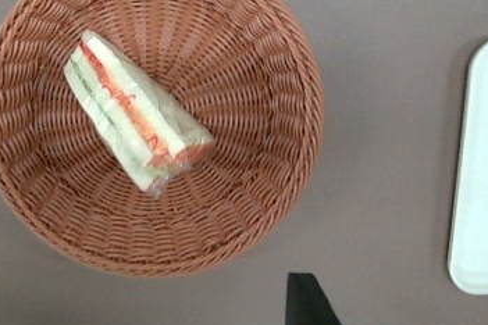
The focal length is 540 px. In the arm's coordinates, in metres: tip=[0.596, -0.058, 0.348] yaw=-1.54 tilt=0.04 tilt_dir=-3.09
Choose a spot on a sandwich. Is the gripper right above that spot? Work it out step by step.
Sandwich: at (135, 111)
Where the gripper would land: (153, 111)
Gap right in the picture ≈ -0.013 m
Gap up in the picture ≈ -0.002 m
Picture right, in the arm's axes = (cos(yaw), sin(yaw)) = (cos(-1.54), sin(-1.54)) = (0.031, -1.000)
Picture up, in the arm's axes = (-sin(yaw), cos(yaw)) = (1.000, 0.031)
Move = gap right × picture right + gap up × picture up = -0.013 × (0.031, -1.000) + (-0.002) × (1.000, 0.031) = (-0.002, 0.013) m
New position = tip + move = (0.596, -0.058) + (-0.002, 0.013) = (0.594, -0.045) m
Distance to move = √((-0.002)² + 0.013²) = 0.013 m
Lined up (within 0.02 m)? 0.013 < 0.02, so yes
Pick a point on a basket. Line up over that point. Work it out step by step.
Basket: at (264, 185)
Where the gripper would land: (153, 111)
Gap right in the picture ≈ 0.098 m
Gap up in the picture ≈ -0.087 m
Picture right, in the arm's axes = (cos(yaw), sin(yaw)) = (cos(-1.54), sin(-1.54)) = (0.031, -1.000)
Picture up, in the arm's axes = (-sin(yaw), cos(yaw)) = (1.000, 0.031)
Move = gap right × picture right + gap up × picture up = 0.098 × (0.031, -1.000) + (-0.087) × (1.000, 0.031) = (-0.084, -0.101) m
New position = tip + move = (0.596, -0.058) + (-0.084, -0.101) = (0.512, -0.159) m
Distance to move = √((-0.084)² + (-0.101)²) = 0.131 m
Lined up before moving (within 0.02 m)? 0.131 ≥ 0.02, so no
